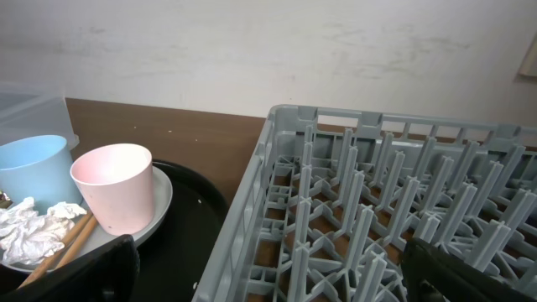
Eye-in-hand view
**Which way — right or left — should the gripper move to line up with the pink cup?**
left

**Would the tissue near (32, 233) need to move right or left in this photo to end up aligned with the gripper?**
right

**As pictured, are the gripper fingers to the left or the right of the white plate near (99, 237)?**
right

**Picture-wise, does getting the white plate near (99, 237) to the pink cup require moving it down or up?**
up

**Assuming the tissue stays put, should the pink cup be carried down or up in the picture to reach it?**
down

